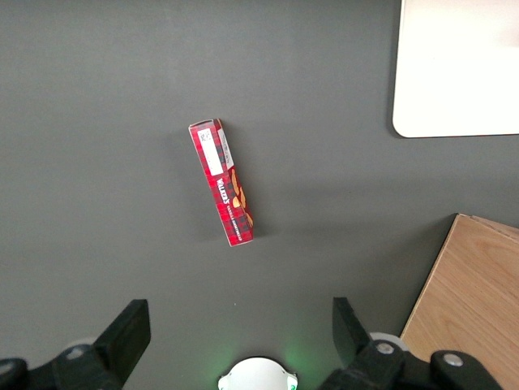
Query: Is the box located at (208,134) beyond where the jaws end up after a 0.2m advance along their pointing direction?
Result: yes
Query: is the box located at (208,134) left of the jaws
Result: yes
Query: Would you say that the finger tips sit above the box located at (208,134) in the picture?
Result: no
